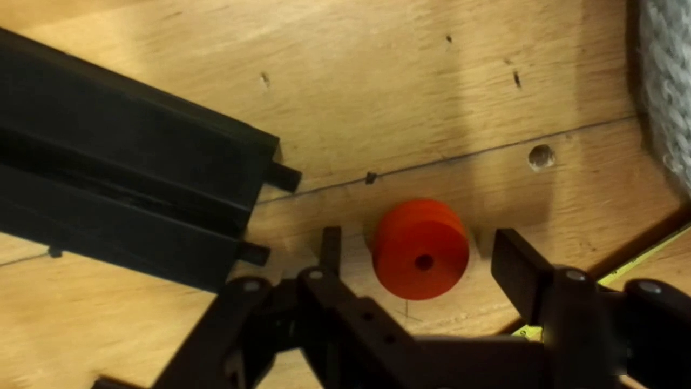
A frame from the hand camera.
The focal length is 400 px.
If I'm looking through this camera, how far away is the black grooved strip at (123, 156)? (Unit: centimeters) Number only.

13.4

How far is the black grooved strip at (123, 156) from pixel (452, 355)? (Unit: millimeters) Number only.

119

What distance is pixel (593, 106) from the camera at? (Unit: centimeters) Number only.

15.0

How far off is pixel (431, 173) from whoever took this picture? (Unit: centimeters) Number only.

15.5

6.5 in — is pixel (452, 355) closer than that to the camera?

yep

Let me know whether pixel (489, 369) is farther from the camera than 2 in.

yep

